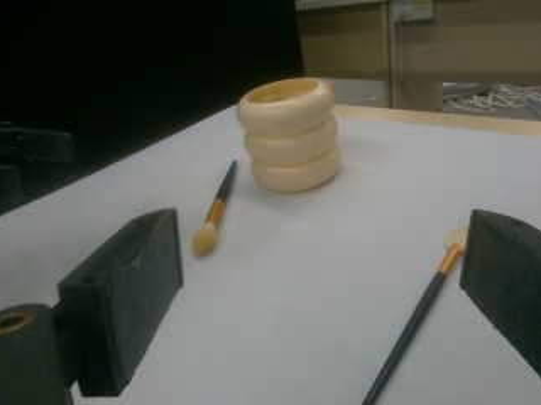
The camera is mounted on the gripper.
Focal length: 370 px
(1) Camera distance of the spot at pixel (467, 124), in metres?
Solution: 0.488 metres
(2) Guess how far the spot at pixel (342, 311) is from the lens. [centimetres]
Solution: 24.6 centimetres
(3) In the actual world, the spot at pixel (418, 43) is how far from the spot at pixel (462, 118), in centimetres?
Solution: 116.6 centimetres
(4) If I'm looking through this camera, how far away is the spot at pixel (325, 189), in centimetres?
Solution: 38.4 centimetres
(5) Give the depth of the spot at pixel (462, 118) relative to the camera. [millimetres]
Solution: 508 millimetres
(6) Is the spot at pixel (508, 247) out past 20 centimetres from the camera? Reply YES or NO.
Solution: NO
